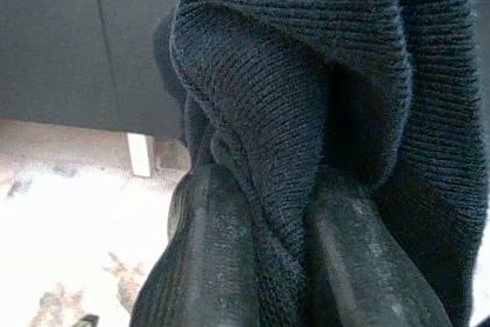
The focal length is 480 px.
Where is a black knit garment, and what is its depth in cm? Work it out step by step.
Pixel: (317, 57)
Endpoints: (237, 179), (480, 125)
Size in the image = √((480 − 237)² + (179 − 125)²) = 249 px
True size ≈ 3.8 cm
Distance = focal length × true size ÷ size in the image = 480 × 3.8 ÷ 249 = 7.3 cm
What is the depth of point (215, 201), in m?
0.072
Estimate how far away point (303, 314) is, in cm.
7.0
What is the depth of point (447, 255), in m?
0.084
